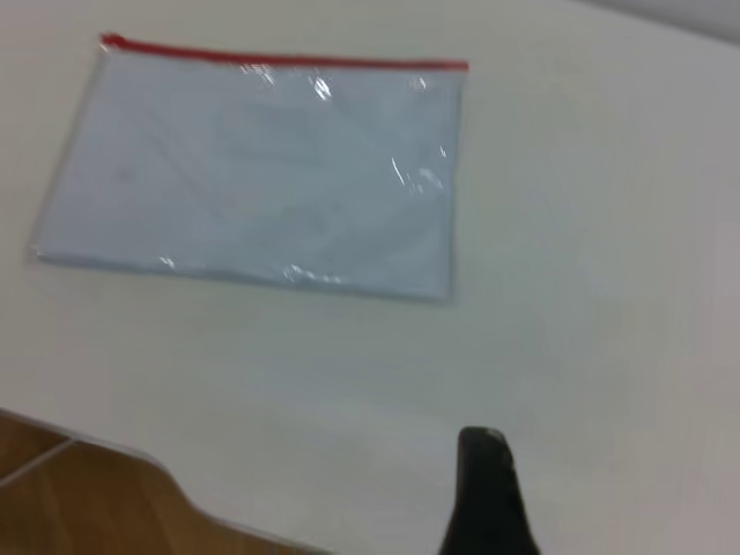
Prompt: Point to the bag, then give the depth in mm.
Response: 254,174, 570mm

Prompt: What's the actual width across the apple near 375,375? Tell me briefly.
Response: The camera can't see the apple from here.

